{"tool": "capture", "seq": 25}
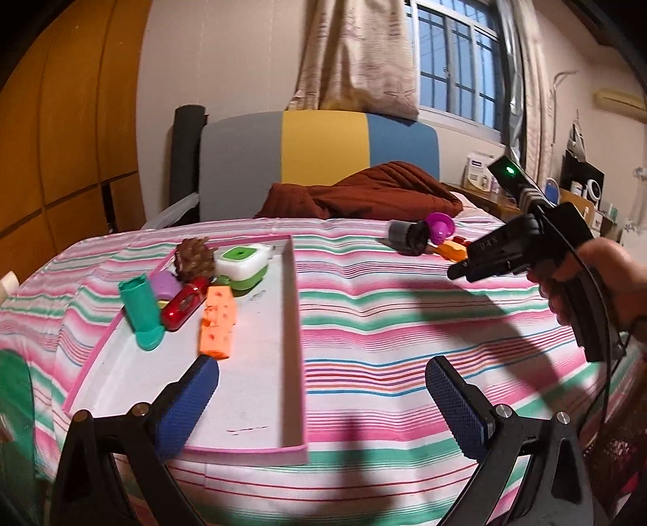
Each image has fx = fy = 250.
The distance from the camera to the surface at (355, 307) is 27.7 cm.
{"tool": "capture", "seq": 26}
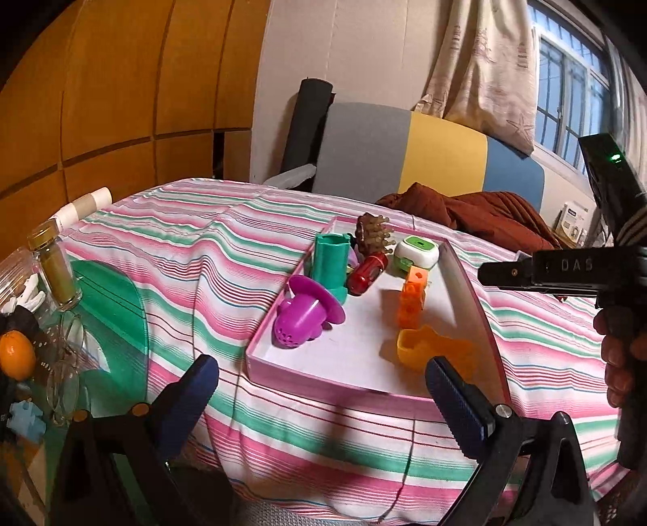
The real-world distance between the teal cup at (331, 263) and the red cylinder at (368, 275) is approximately 4.6 cm.
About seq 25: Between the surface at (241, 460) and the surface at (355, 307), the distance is 20.2 cm.
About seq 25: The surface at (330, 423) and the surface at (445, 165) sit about 160.1 cm from each other.
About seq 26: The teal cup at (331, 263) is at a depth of 24.2 cm.
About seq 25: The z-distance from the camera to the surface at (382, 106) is 92.1 cm.
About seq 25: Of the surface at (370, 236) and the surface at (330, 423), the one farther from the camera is the surface at (370, 236).
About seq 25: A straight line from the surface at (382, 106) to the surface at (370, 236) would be 90.2 cm long.
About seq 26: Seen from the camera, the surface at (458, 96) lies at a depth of 80.8 cm.
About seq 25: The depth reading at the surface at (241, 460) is 10.7 cm.
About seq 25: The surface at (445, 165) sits 128.4 cm from the camera.
